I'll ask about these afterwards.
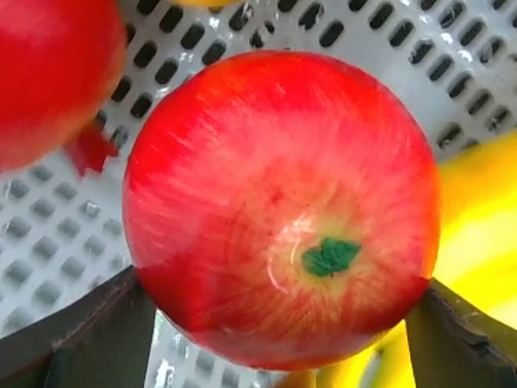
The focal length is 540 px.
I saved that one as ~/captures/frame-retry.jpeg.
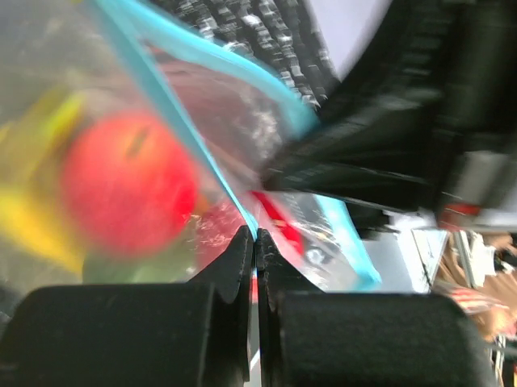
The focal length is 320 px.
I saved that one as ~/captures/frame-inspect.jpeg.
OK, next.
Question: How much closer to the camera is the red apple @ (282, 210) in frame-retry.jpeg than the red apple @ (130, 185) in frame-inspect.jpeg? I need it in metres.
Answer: 0.208 meters

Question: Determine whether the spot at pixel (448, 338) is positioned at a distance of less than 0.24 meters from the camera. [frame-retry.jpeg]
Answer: Yep

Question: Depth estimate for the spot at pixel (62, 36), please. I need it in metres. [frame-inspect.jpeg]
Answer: 0.293 meters

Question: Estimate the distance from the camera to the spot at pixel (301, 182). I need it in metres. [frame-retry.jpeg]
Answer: 0.104 meters

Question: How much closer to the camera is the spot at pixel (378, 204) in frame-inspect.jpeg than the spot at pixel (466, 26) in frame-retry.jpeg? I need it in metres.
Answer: 0.036 meters

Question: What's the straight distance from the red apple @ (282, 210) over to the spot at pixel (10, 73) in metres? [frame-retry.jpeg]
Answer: 0.079 meters

